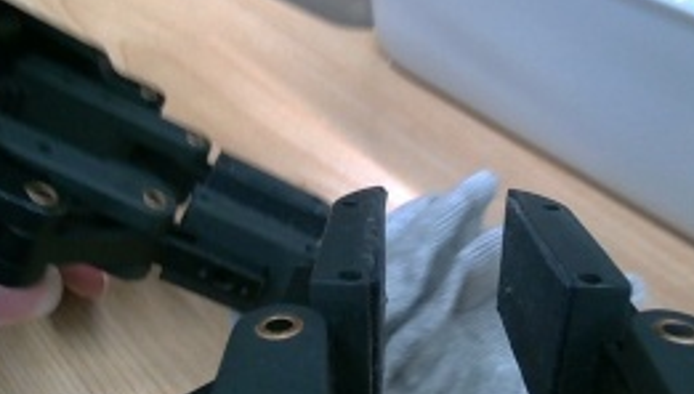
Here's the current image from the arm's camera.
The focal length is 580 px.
Which is nearer in depth, the spot at pixel (243, 193) or the spot at pixel (509, 179)? Use a full sentence.
Of the spot at pixel (243, 193) and the spot at pixel (509, 179), nearest the camera position is the spot at pixel (243, 193).
Depth estimate for the spot at pixel (288, 296), please. Use a full sentence.
Relative to the camera, the spot at pixel (288, 296) sits at a depth of 14.4cm.
If you measured straight from the spot at pixel (243, 193) to the spot at pixel (288, 296) with a ruler, what would you get? Use a full sentence.
The 3D distance between the spot at pixel (243, 193) and the spot at pixel (288, 296) comes to 3.1cm.
Is the distance from the camera to the spot at pixel (602, 75) greater than the distance to the spot at pixel (222, 73)? Write 1 for yes and 0 for no.
0
Depth to the spot at pixel (211, 310), please. Use a full sentence.
Relative to the camera, the spot at pixel (211, 310) sits at a depth of 18.3cm.
